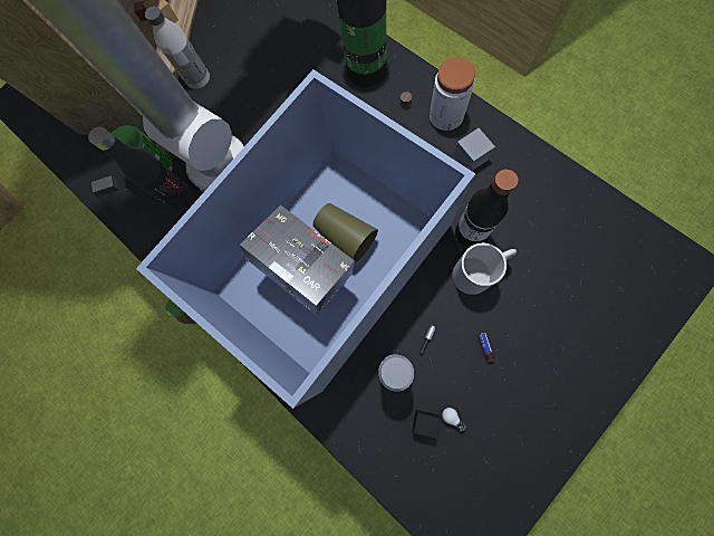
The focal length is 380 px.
Find the depth of the spot at (27, 235). Measure in centimeters. Roughly is fine. Tell me briefly.
=> Depth: 157 cm.
Estimate the true distance between the can at (396, 372) and the bottle at (177, 49). Measure in centimeters. Roughly is fine. Tell me briefly.
=> Roughly 75 cm.
Compute the depth of the bottle at (177, 49) in camera coordinates. Measure in centimeters. Roughly is fine. Answer in a sentence.
=> I'd estimate 76 cm.
Along the viewing direction, how far away is the can at (396, 372), in centimeters? Roughly is fine. Tell me briefly.
=> About 56 cm from the camera.
